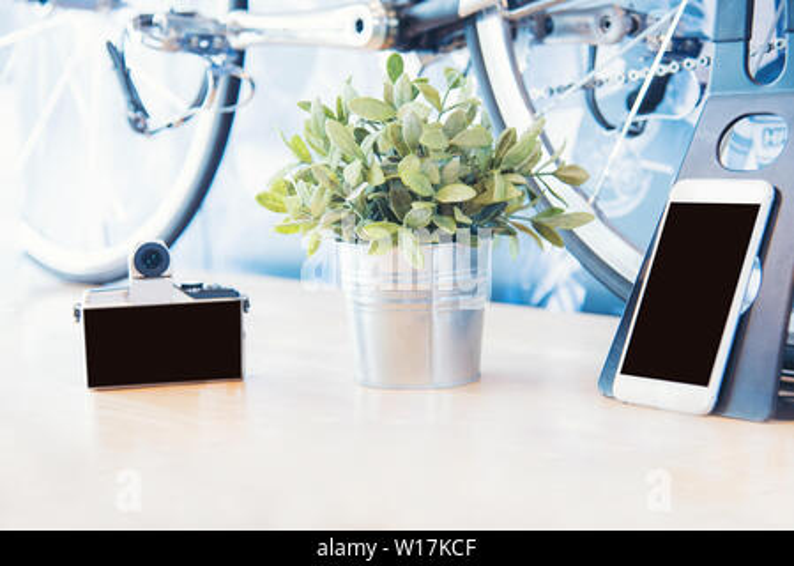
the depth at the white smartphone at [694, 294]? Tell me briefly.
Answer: I'd estimate 92 centimeters.
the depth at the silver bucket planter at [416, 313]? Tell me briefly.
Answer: I'd estimate 95 centimeters.
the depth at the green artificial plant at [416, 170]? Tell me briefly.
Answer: I'd estimate 92 centimeters.
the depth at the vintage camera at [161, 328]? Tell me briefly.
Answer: I'd estimate 98 centimeters.
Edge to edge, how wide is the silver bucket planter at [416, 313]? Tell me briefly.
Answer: Roughly 11 centimeters.
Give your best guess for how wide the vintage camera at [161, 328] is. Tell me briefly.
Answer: Just about 11 centimeters.
